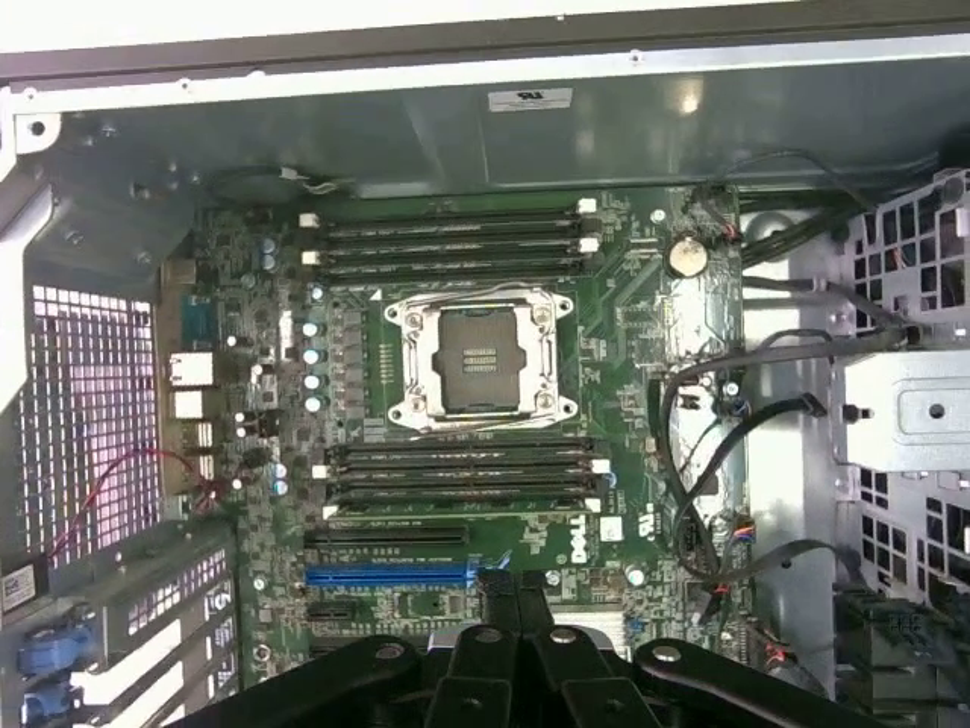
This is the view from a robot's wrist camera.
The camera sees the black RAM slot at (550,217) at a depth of 0.322 m.
